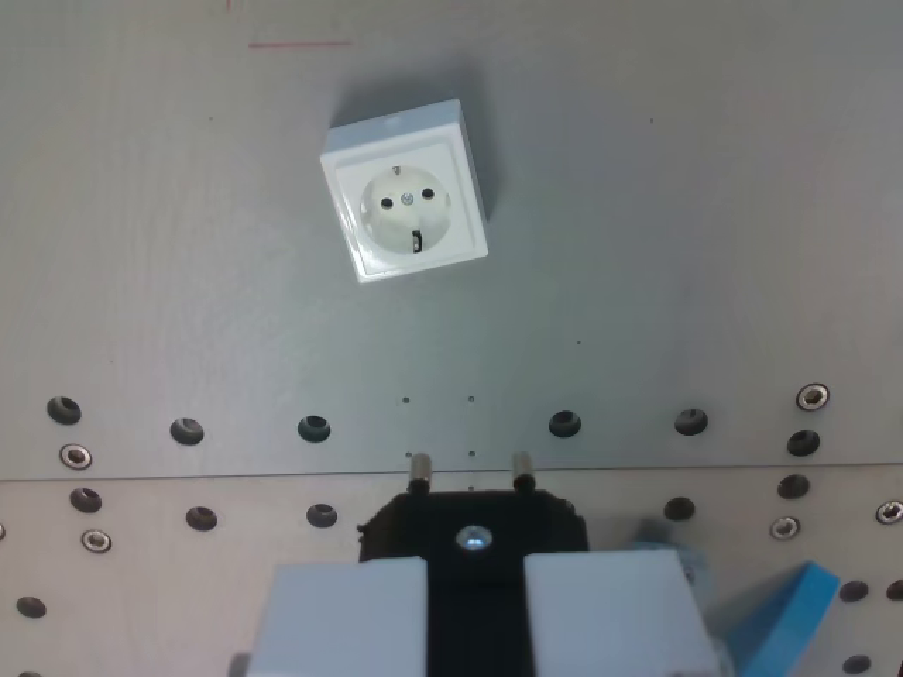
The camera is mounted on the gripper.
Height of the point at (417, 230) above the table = 3.6 cm.
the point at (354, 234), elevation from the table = 4.9 cm.
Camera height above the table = 40.7 cm.
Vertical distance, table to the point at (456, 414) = 0.0 cm.
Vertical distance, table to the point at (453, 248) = 5.2 cm.
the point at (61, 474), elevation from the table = 0.0 cm.
